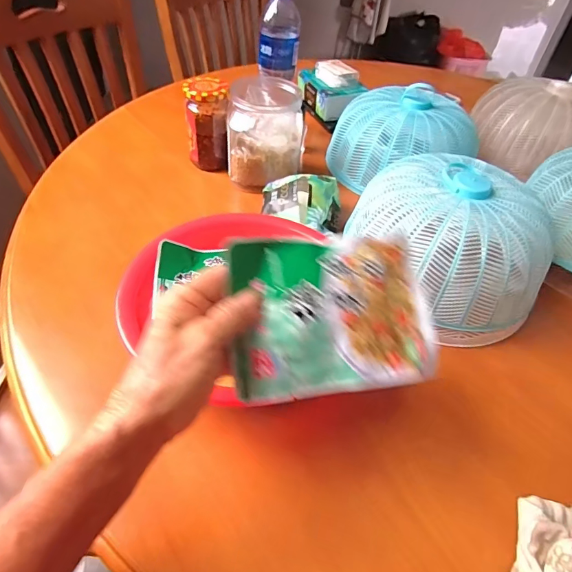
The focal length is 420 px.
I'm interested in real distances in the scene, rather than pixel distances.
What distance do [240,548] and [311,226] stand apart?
0.33 m

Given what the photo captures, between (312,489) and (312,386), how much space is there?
0.12 meters

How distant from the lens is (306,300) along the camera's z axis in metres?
0.29

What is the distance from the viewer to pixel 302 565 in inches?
12.35

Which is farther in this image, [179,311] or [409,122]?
[409,122]

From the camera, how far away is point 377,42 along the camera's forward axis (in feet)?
7.66

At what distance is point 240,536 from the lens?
322mm

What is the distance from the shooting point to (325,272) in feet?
0.98

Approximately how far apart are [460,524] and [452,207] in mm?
295

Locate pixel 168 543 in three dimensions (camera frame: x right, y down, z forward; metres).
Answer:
(-0.089, 0.195, 0.316)

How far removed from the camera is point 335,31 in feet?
8.26

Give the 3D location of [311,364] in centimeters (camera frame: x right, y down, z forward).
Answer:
(1.8, 5.4, 29.0)

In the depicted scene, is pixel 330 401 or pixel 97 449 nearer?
pixel 97 449

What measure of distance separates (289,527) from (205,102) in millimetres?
537

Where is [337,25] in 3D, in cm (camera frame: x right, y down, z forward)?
(30.4, -154.7, 248.1)

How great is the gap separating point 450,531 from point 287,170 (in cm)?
47.9

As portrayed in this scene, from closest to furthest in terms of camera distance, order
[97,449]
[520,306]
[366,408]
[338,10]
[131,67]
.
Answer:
[97,449] → [366,408] → [520,306] → [131,67] → [338,10]

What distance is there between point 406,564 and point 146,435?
9.05 inches

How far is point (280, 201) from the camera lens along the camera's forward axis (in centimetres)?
53.0

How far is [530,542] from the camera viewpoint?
30.4cm

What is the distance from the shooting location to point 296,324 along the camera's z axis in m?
0.29

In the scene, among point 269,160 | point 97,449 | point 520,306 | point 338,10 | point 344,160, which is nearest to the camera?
point 97,449

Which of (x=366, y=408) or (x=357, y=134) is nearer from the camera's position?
(x=366, y=408)
